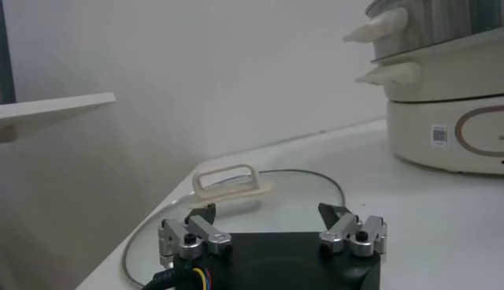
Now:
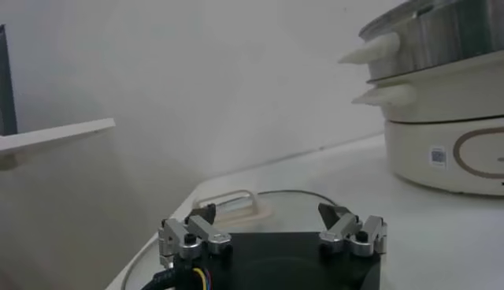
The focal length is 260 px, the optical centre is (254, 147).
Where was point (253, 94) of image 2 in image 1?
[255, 75]
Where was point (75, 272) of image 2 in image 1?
[75, 248]
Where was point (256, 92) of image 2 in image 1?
[258, 73]
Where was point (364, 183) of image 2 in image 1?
[363, 163]
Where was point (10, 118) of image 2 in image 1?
[8, 88]
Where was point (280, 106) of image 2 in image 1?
[282, 88]
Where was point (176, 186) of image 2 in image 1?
[175, 166]
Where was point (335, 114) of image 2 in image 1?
[337, 98]
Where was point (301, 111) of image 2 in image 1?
[302, 94]
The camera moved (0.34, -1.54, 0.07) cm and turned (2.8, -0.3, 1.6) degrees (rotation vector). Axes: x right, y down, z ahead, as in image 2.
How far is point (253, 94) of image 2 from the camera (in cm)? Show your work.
Same point in image 1: (255, 75)
Lens distortion: small
Without the rotation = (255, 75) rotated by (-2.8, 0.3, -1.6) degrees = (255, 88)
Parallax in y = 88 − 94 = -6 px, too small to triangulate
Depth by eye ≈ 67.3 cm
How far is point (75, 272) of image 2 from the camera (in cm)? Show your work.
Same point in image 1: (75, 248)
Lens distortion: small
Without the rotation = (75, 248) rotated by (-2.8, 0.3, -1.6) degrees = (76, 268)
Parallax in y = 268 − 272 = -4 px, too small to triangulate
Depth by eye ≈ 84.5 cm
